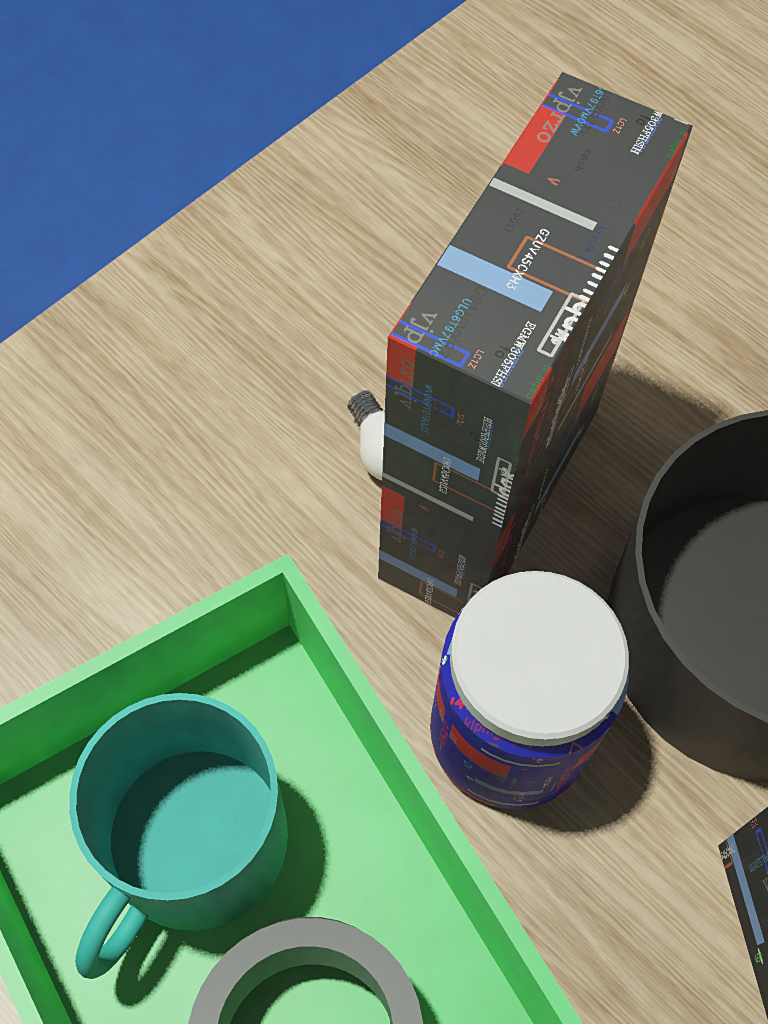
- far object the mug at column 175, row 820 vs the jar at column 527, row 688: The mug.
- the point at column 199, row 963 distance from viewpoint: 0.609 meters.
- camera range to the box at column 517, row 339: 0.487 meters.
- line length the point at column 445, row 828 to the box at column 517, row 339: 0.224 meters.
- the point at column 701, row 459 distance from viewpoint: 0.663 meters.
